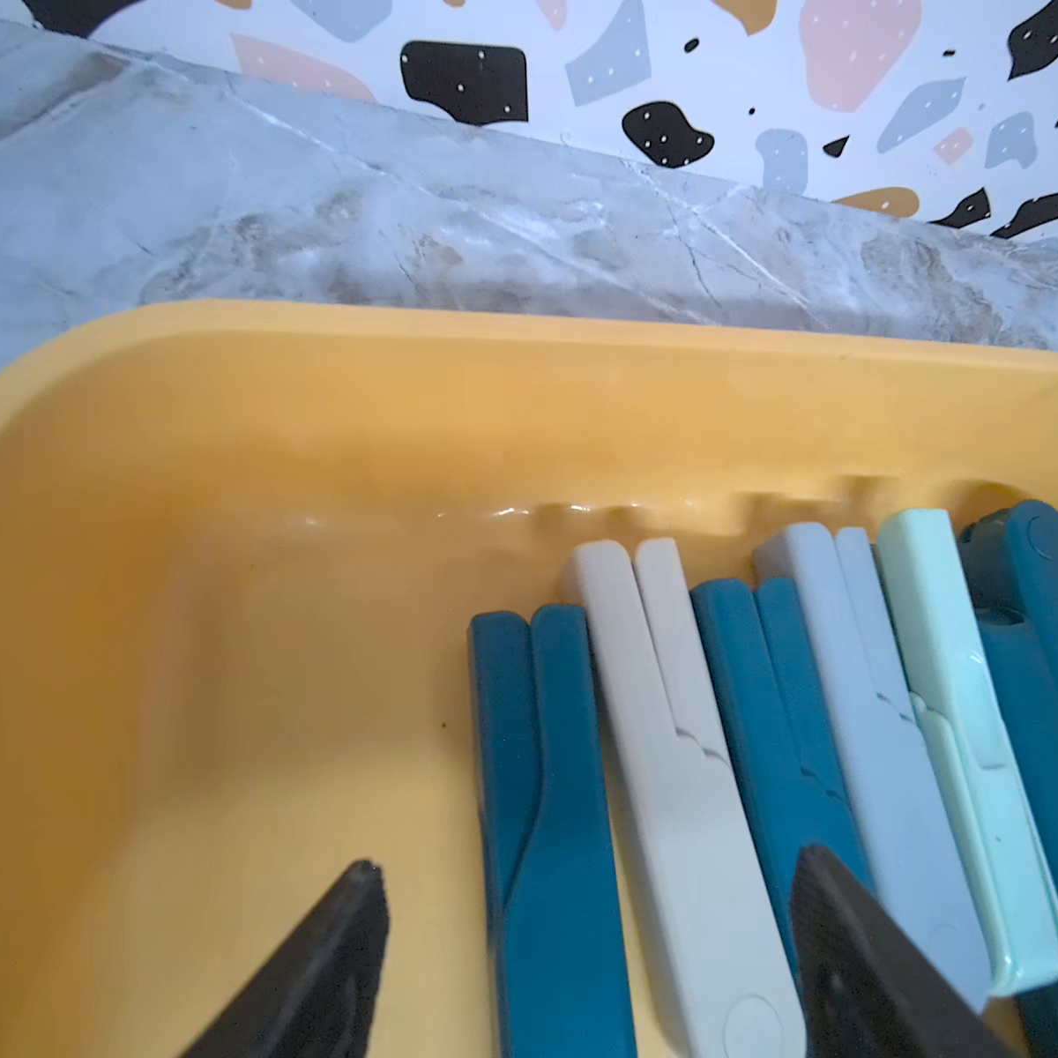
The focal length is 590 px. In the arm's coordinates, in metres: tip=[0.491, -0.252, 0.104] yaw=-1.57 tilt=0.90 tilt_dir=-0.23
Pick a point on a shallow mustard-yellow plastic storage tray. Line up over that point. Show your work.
Shallow mustard-yellow plastic storage tray: pixel (220, 516)
Spot straight below the gripper: (516, 864)
Gap right in the image ≈ -0.085 m
Gap up in the image ≈ 0.083 m
Image right, in the arm's axes = (cos(yaw), sin(yaw)) = (cos(-1.57), sin(-1.57)) = (0.001, -1.000)
Image up, in the arm's axes = (-sin(yaw), cos(yaw)) = (1.000, 0.001)
Move = gap right · image right + gap up · image up = -0.085 · (0.001, -1.000) + 0.083 · (1.000, 0.001) = (0.083, 0.085) m
Target = tip + move = (0.491, -0.252) + (0.083, 0.085) = (0.574, -0.167) m
Distance to move = √(0.083² + 0.085²) = 0.119 m
Already lined up (within 0.02 m)? 0.119 ≥ 0.02, so no
